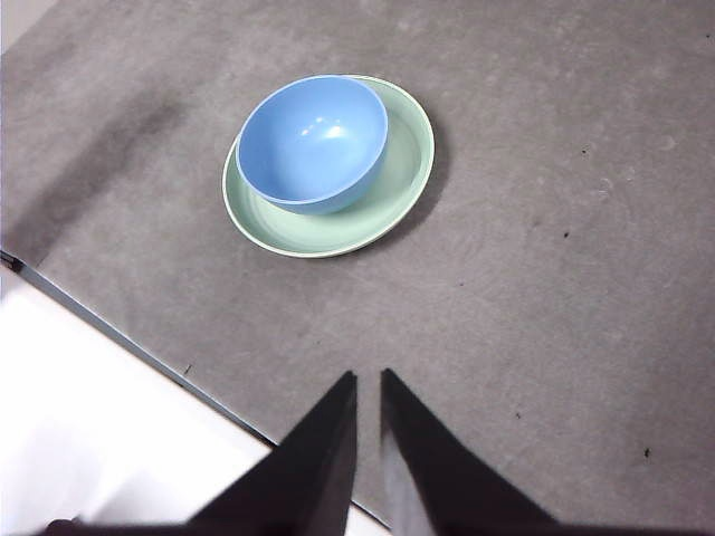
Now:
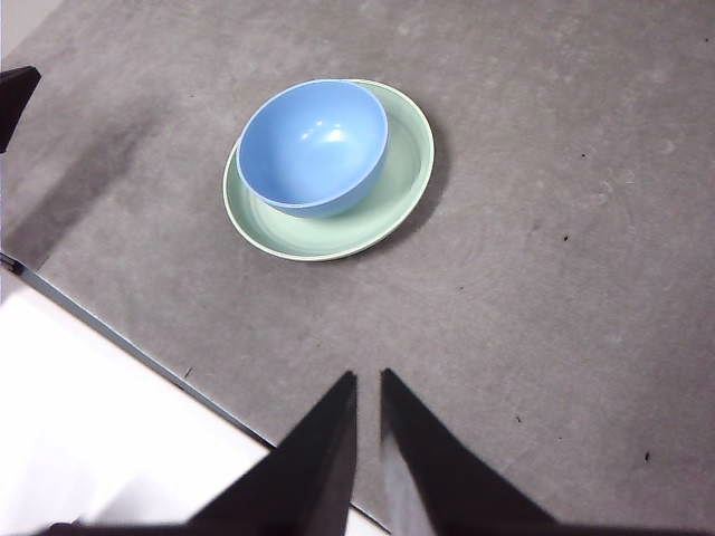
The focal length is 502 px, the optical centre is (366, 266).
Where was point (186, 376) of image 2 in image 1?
[185, 373]
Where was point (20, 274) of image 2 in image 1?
[19, 271]
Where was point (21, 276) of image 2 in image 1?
[20, 273]
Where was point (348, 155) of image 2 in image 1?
[347, 152]
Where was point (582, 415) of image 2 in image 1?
[582, 412]
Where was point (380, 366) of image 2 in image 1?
[380, 364]
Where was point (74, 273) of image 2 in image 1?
[73, 269]
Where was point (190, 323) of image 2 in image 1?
[190, 320]
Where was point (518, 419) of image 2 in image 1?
[518, 415]
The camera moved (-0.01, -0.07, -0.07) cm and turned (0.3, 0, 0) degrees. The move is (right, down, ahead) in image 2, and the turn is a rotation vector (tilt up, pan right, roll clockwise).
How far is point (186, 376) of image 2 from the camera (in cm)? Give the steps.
Same point in image 1: (185, 373)
Lens distortion: small
Without the rotation = (185, 373) rotated by (-0.3, 0, 0) degrees = (185, 376)
Shift in x = 185 − 186 = -1 px, too small to triangulate
Depth ≈ 42.4 cm
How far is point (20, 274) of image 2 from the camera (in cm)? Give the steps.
Same point in image 1: (19, 271)
Lens distortion: small
Without the rotation = (19, 271) rotated by (-0.3, 0, 0) degrees = (19, 274)
Shift in x = 19 − 20 = -1 px, too small to triangulate
Depth ≈ 51.6 cm
